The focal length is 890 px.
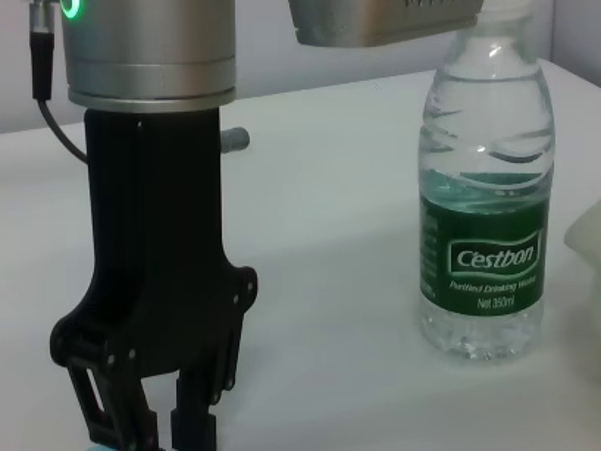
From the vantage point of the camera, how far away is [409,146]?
2.220 ft

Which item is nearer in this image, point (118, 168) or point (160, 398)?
point (118, 168)

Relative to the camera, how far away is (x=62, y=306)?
0.500 meters

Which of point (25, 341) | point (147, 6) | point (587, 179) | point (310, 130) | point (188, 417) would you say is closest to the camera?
point (147, 6)

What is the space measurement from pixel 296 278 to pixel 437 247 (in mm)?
124

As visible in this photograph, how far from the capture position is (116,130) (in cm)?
28.7

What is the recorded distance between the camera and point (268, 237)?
0.559m

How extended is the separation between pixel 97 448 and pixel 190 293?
0.111m

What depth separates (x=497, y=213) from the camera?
1.264ft

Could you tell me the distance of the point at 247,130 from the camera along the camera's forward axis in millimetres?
732

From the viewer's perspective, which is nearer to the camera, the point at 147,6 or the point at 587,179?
the point at 147,6

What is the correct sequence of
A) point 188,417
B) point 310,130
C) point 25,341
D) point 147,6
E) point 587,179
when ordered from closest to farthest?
point 147,6
point 188,417
point 25,341
point 587,179
point 310,130

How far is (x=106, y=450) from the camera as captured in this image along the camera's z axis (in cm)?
38.1

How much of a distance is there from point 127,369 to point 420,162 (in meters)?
0.172

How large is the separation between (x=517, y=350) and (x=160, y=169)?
213 millimetres

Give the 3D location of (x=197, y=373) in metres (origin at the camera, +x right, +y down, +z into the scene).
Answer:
(-0.041, 0.059, 0.352)

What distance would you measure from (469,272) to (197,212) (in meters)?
0.148

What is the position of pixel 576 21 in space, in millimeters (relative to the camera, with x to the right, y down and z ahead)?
(255, -188, 830)

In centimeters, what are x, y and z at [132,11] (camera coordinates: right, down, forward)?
(-5.1, -6.5, 27.3)

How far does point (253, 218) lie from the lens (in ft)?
1.917

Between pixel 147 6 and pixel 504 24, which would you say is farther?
pixel 504 24

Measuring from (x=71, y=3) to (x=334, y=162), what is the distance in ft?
1.288

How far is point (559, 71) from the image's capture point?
2.660 ft
